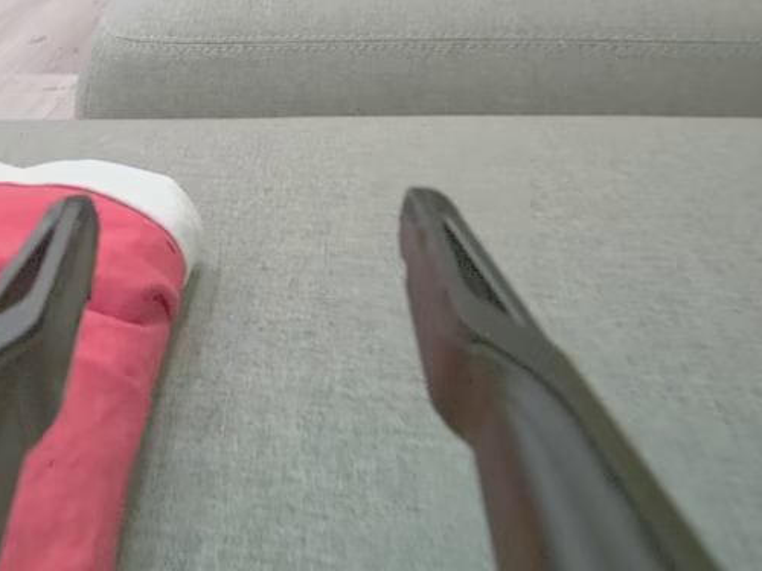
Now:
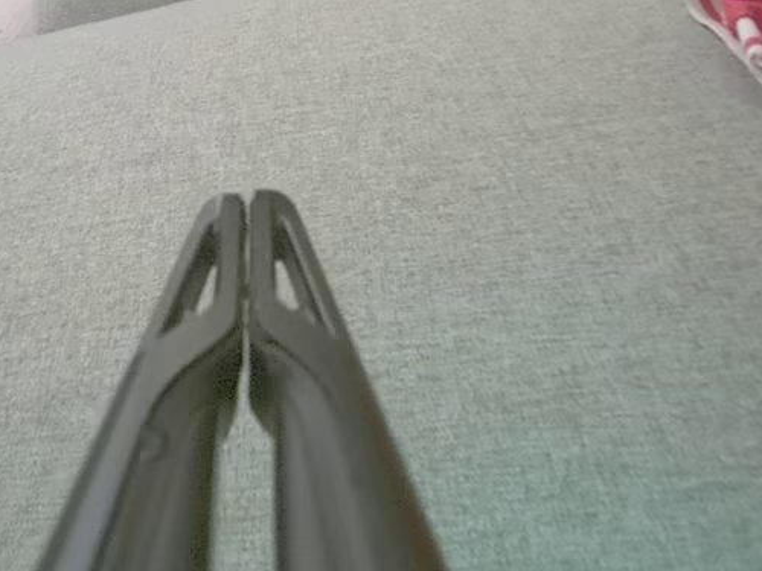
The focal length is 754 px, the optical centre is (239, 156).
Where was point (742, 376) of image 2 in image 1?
out of view
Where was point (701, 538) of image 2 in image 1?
out of view
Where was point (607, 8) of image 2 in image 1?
out of view
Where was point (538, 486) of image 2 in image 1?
out of view
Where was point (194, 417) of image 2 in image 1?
on the gripper
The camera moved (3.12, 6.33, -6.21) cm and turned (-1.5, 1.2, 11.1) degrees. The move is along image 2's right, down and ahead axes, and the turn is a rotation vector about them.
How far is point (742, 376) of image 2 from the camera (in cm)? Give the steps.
In image 1: out of view, so can't triangulate
Depth by eye ~ 15.4 cm
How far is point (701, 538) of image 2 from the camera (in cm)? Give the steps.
In image 1: out of view, so can't triangulate
Depth by eye ~ 13.4 cm
